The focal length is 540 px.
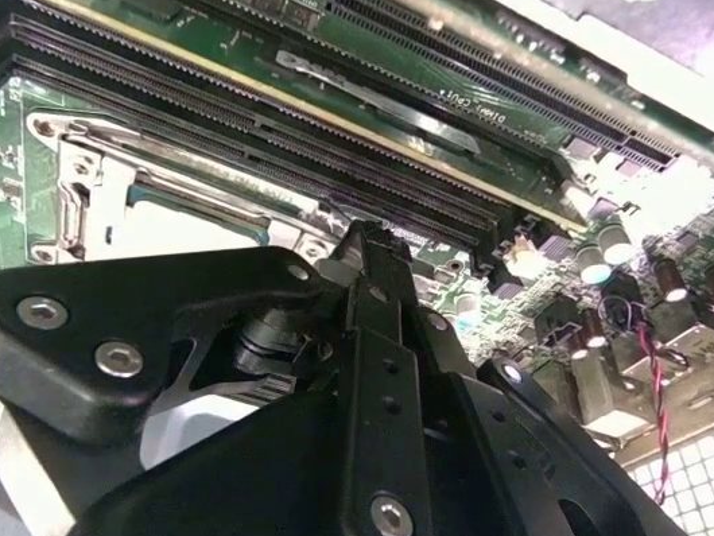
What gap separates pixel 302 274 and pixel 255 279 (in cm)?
1.6

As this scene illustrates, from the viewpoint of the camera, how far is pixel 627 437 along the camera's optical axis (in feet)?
0.613

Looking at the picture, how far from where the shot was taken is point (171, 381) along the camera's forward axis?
0.295 ft

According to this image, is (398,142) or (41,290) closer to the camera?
(41,290)

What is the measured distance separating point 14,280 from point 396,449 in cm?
5.6

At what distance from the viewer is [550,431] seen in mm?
103

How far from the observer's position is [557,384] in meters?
0.201

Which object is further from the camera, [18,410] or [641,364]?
[641,364]

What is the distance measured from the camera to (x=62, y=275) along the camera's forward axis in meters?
0.074

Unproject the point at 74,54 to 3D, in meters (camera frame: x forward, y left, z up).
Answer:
(0.126, 0.067, 0.051)

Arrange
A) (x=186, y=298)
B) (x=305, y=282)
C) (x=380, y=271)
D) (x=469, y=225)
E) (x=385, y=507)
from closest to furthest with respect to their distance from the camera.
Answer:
(x=385, y=507) < (x=186, y=298) < (x=305, y=282) < (x=380, y=271) < (x=469, y=225)

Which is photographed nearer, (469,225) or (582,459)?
(582,459)

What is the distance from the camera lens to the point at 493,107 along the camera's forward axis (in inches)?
5.24

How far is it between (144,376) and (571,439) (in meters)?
0.080

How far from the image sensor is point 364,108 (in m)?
0.111

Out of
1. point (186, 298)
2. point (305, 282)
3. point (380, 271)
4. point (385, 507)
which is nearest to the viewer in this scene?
point (385, 507)

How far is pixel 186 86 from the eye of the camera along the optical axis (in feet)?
0.430

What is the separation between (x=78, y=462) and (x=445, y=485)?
0.051 meters

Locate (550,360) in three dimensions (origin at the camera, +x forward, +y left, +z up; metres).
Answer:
(0.204, -0.073, -0.035)

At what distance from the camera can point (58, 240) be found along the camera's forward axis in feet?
0.549

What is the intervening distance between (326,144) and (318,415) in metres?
0.081

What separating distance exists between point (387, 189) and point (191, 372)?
0.081m

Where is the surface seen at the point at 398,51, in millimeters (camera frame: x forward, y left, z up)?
(124, -9, 50)
